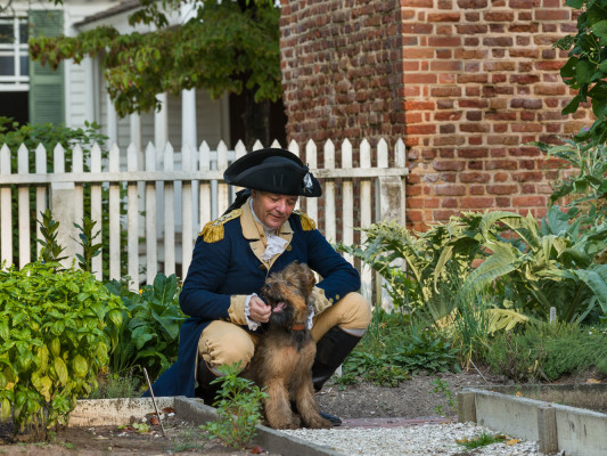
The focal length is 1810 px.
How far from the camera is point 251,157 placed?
8.87 meters

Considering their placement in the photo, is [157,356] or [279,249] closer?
[279,249]

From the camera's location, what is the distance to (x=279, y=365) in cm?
801

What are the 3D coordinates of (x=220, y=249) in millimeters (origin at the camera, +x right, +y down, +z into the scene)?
(-395, 100, 8613)

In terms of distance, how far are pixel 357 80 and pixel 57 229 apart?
10.9 ft

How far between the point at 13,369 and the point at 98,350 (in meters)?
0.49

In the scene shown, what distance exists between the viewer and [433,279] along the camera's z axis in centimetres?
1217

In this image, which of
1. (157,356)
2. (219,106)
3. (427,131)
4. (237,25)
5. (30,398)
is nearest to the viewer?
(30,398)

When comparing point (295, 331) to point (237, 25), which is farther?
point (237, 25)

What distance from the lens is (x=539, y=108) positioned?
1561cm

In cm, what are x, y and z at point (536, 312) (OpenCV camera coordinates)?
(151, 55, 1172)

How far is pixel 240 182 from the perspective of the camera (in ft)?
27.6

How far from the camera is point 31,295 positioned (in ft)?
23.9

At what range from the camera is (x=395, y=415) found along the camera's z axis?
990 cm

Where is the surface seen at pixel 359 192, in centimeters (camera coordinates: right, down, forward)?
(48, -31, 1545)

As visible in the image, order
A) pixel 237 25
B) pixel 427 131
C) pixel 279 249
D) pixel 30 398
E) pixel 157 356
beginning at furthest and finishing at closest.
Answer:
pixel 237 25 > pixel 427 131 > pixel 157 356 > pixel 279 249 > pixel 30 398

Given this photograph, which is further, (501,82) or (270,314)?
(501,82)

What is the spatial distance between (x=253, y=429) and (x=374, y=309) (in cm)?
610

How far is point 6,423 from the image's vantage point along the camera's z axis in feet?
27.6

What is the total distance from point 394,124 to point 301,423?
739 centimetres

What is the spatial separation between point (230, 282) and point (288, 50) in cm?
952

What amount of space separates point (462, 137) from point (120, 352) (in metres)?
5.73

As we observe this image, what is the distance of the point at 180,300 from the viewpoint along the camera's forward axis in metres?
8.66
